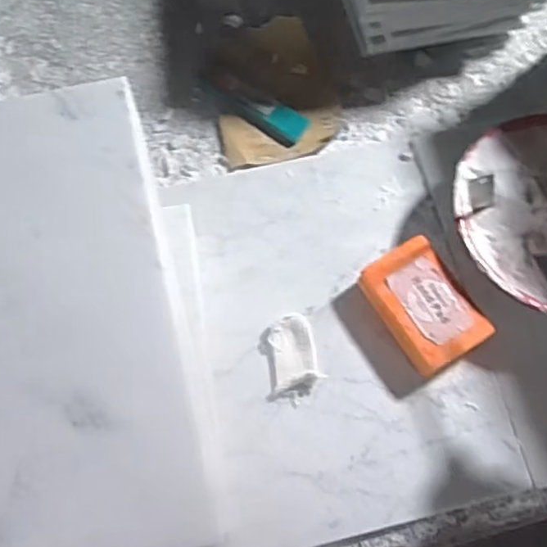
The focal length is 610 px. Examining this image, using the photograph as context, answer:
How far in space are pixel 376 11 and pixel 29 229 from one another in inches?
13.72

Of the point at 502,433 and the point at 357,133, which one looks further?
the point at 357,133

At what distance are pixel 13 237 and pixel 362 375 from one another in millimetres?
269

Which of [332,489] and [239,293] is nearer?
[332,489]

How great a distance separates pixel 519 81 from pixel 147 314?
1.419ft

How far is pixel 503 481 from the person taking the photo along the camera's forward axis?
45.1 centimetres

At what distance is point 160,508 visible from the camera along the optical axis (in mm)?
325

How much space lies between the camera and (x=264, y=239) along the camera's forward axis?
502mm

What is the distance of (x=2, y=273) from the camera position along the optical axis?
0.368 metres

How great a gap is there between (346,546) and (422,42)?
437mm

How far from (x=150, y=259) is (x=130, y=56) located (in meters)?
0.295

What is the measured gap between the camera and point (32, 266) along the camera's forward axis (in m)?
0.369

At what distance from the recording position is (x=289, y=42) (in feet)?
1.930

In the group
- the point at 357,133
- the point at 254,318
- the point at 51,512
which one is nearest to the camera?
the point at 51,512

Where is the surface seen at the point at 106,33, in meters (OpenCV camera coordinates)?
(-0.163, -0.233, 0.590)

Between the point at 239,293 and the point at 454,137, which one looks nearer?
the point at 239,293

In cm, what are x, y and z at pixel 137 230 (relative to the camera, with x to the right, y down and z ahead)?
(-8.5, -2.7, 37.8)

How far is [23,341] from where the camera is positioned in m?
0.353

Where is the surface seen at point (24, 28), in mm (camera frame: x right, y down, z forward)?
(-243, -240, 591)

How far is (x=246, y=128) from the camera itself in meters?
0.547

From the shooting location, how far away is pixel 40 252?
373 millimetres

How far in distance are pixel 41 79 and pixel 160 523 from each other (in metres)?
0.433

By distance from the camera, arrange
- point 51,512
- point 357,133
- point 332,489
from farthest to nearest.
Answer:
point 357,133
point 332,489
point 51,512
